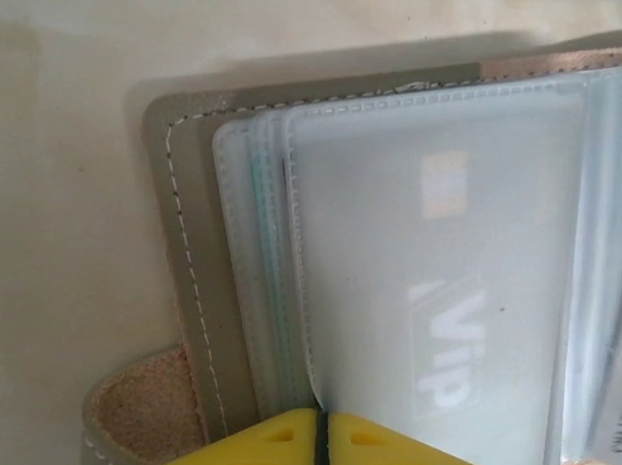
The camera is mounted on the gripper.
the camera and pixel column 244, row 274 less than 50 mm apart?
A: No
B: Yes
A
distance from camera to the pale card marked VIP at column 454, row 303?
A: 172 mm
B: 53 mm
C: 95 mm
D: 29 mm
C
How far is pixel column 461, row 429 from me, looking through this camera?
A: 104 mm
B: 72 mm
A
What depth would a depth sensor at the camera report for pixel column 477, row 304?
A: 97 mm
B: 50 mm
A
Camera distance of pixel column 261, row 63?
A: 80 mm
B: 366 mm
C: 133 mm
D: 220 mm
A
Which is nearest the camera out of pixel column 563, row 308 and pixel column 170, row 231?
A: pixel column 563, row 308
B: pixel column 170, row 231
B
